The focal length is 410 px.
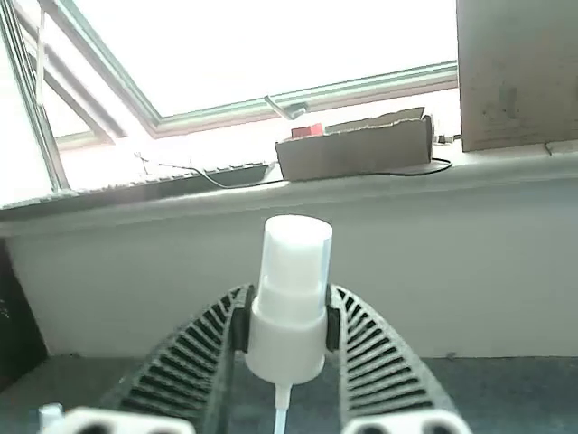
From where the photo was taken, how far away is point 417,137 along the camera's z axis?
42.0 centimetres

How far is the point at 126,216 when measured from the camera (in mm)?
566

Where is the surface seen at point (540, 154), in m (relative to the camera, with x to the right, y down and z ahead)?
(0.244, -0.064, 0.413)

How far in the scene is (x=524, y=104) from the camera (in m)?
0.445

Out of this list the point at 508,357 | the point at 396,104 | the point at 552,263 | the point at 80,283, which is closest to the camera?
the point at 552,263

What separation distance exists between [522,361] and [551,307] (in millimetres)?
78

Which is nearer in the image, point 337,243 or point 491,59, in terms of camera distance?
point 491,59

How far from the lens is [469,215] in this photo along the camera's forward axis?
18.59 inches

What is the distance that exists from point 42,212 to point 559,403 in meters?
0.711

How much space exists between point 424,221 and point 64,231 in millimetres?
547

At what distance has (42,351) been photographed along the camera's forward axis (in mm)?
752

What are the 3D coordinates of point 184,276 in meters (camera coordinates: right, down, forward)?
(-0.174, 0.089, 0.618)

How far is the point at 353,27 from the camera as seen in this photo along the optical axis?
30.97 inches

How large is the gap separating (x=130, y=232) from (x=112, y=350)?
0.803ft

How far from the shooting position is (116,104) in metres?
1.015

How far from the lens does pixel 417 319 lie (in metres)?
0.539

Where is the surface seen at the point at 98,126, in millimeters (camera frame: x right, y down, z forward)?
(-507, -231, 1033)

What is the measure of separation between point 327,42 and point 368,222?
46.8 cm

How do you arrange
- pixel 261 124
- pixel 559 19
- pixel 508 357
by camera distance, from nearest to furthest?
pixel 559 19 → pixel 508 357 → pixel 261 124

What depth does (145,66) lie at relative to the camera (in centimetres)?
93.8

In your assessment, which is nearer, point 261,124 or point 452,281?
point 452,281

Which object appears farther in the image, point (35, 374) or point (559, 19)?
point (35, 374)

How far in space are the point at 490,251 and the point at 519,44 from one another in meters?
0.228
